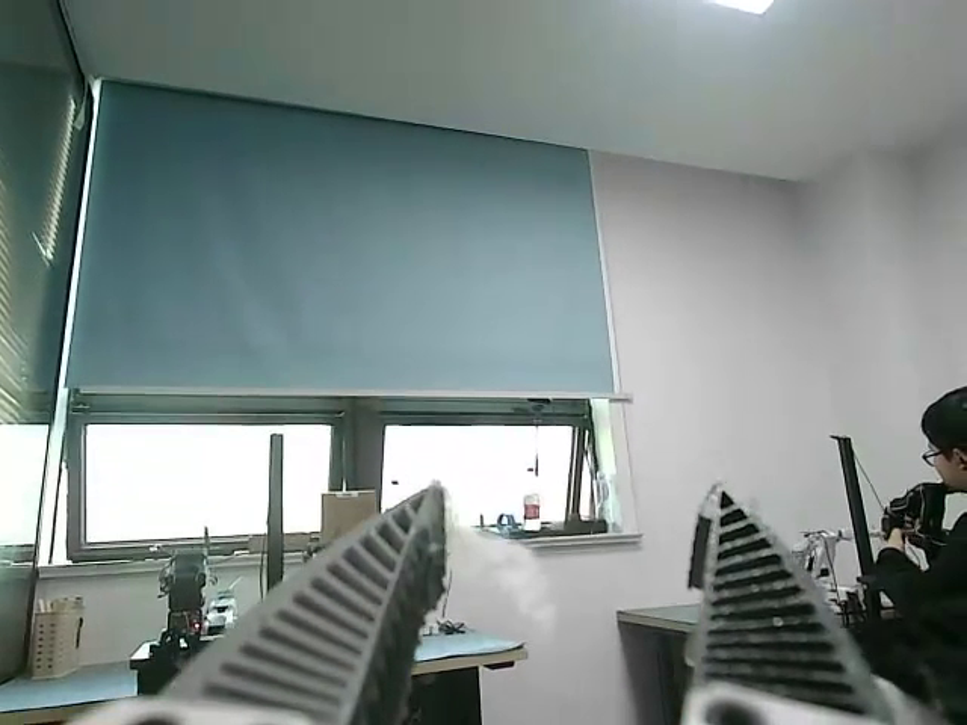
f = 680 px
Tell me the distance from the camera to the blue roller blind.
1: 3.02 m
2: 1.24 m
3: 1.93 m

3

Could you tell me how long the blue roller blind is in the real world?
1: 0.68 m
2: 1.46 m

2

